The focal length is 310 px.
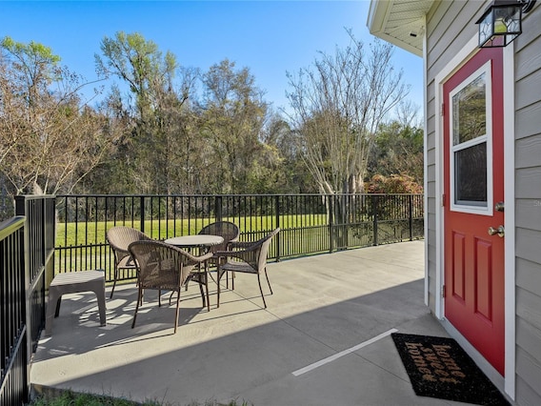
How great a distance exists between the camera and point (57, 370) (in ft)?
6.69

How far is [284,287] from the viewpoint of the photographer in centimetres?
395

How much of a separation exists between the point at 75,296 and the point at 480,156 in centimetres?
416

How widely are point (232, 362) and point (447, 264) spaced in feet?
6.39

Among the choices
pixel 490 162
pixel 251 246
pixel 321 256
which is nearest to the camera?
pixel 490 162

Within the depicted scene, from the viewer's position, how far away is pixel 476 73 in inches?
84.6

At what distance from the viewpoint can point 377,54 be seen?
24.9ft

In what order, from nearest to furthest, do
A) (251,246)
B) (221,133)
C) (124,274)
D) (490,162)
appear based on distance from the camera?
(490,162) → (251,246) → (124,274) → (221,133)

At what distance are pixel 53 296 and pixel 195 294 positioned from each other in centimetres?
148

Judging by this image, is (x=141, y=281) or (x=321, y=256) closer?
(x=141, y=281)

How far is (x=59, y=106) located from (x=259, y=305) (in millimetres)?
7802

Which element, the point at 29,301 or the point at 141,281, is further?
the point at 141,281

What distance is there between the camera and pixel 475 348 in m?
2.20

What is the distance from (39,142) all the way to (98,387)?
7.36 meters

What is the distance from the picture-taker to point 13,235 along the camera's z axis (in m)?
1.59

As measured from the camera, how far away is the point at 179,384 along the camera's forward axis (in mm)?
1899

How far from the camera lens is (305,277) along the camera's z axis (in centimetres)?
440

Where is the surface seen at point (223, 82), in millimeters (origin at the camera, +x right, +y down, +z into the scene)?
(-1927, -4905, 12736)

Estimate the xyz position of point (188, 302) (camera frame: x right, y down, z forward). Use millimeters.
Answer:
(-897, 1080, 3389)

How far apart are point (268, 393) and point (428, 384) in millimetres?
972

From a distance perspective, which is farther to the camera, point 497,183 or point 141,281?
point 141,281

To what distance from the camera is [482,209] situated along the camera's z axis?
2.10 meters

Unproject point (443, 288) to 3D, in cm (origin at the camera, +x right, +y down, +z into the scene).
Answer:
(153, 75, 282)
